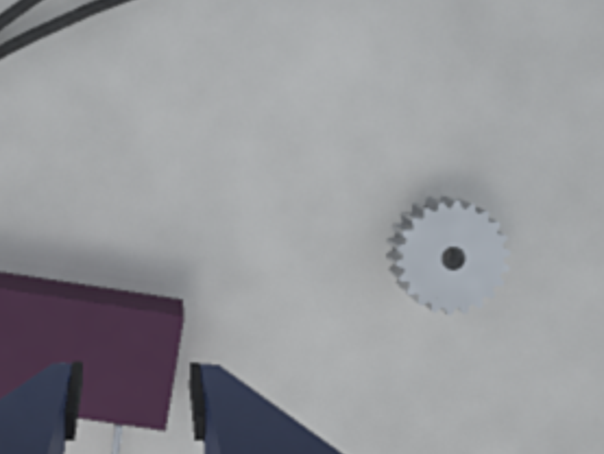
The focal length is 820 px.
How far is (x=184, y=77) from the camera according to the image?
0.323 m

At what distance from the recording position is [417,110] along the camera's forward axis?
0.342 metres

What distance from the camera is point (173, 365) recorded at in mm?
318

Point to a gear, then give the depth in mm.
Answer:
(463, 263), 342 mm

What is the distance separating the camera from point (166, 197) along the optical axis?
1.084 ft

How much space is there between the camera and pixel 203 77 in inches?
12.77

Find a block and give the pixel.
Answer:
(49, 326)

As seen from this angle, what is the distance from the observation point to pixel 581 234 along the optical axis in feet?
1.195
